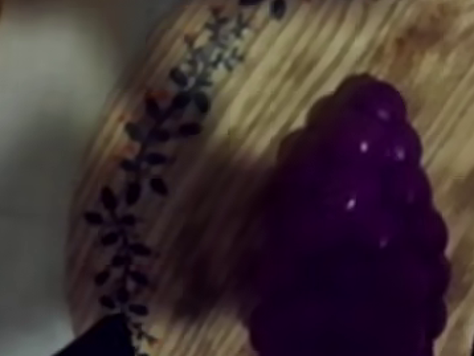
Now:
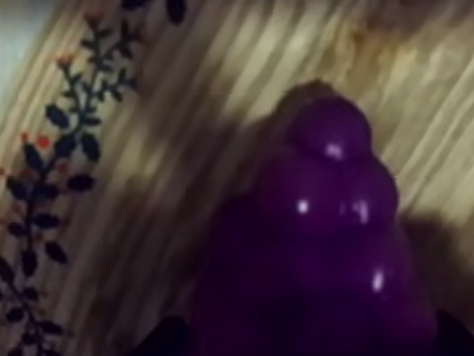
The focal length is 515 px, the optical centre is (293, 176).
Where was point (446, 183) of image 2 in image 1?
[454, 147]
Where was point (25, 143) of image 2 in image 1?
[148, 96]
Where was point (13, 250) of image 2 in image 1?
[121, 183]
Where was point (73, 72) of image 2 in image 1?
[196, 45]
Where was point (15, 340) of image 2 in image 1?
[105, 262]
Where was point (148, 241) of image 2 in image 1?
[237, 178]
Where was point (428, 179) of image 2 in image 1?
[441, 144]
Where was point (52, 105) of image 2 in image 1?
[175, 68]
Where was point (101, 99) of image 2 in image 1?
[215, 68]
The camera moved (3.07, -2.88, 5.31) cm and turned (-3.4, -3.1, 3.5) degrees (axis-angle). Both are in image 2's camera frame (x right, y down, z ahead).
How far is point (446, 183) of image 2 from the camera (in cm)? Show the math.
Same point in image 1: (454, 147)
Lens distortion: too large to triangulate
Estimated depth ≈ 13.9 cm
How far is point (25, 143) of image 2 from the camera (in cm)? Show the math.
Same point in image 1: (148, 96)
Lens distortion: too large to triangulate
Estimated depth ≈ 13.4 cm
